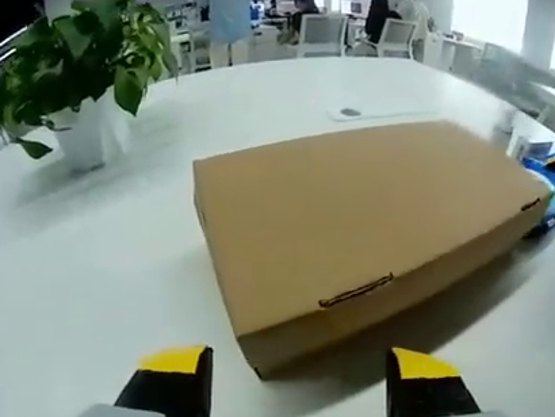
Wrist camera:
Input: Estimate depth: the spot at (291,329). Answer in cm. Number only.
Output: 12.7
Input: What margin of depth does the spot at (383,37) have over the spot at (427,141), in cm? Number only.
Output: 211.8
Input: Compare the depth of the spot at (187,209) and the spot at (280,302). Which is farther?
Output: spot at (187,209)
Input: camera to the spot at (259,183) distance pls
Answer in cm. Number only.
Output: 19.5
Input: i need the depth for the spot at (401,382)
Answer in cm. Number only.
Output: 7.4
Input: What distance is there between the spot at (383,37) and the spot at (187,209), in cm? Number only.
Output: 291.3
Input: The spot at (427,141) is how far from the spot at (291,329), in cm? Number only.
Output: 21.8
